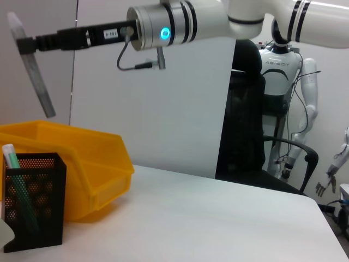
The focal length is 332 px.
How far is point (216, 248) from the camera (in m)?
0.49
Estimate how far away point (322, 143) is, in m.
2.61
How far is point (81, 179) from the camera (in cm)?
48.2
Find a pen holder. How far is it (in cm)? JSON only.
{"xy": [32, 202], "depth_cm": 42.0}
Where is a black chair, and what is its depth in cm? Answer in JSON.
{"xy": [245, 131], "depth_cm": 198.8}
